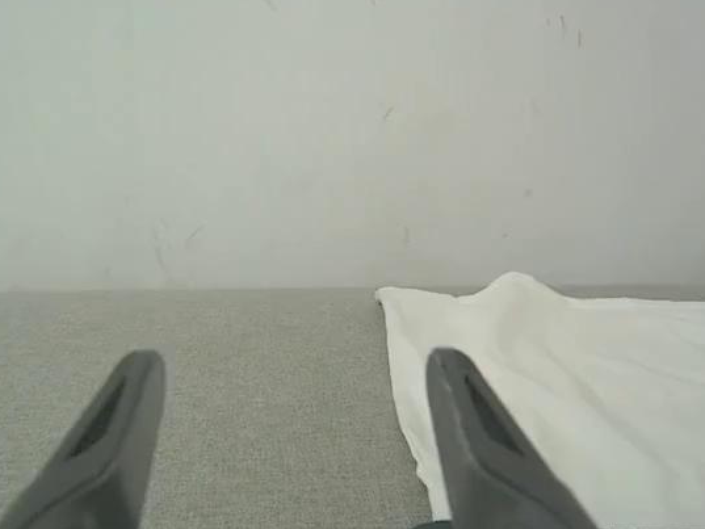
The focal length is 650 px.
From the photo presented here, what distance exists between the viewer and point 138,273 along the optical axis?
0.692 m

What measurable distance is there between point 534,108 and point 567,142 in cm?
5.2

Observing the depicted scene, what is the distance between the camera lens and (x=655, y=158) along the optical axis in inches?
27.31

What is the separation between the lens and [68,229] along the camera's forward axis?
66.8cm

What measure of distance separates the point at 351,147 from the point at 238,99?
0.398 ft

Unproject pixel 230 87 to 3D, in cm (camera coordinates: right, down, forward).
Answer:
(-11.8, -17.1, 62.2)

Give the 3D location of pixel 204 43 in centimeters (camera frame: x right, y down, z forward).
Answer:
(-14.0, -20.7, 60.4)

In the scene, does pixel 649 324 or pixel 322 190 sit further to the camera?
pixel 322 190

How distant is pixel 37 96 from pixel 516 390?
1.699 ft

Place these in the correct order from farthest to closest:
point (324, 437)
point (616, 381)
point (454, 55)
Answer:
point (454, 55), point (616, 381), point (324, 437)

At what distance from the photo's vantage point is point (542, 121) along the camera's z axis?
0.665m

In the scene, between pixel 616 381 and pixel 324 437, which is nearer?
pixel 324 437

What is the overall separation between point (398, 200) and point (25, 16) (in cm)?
39.8

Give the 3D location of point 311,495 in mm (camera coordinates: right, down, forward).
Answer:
(-19, 108, 299)

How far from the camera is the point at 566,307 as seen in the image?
0.494 m

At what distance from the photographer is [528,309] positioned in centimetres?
47.6

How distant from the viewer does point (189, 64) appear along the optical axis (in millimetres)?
611

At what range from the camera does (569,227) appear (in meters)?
0.718

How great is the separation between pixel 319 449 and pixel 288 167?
38.9cm

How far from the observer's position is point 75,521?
0.072m

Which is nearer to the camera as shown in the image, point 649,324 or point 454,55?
point 649,324

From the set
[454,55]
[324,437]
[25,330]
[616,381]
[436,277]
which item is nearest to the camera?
[324,437]

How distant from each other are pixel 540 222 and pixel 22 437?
55.1 centimetres
